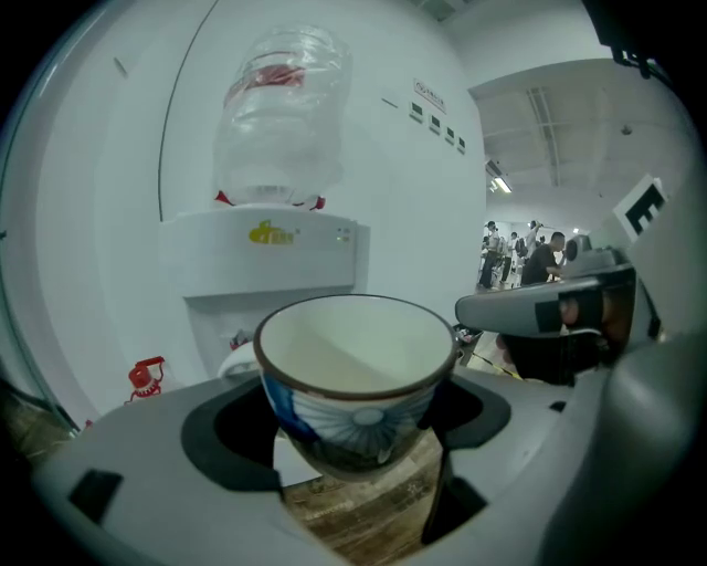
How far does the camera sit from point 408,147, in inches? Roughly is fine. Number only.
22
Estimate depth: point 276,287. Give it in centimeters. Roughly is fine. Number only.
20
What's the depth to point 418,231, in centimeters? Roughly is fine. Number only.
69
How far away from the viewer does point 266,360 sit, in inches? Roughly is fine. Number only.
3
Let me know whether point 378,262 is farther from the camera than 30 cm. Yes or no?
Yes.
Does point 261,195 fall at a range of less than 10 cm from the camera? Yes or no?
No.
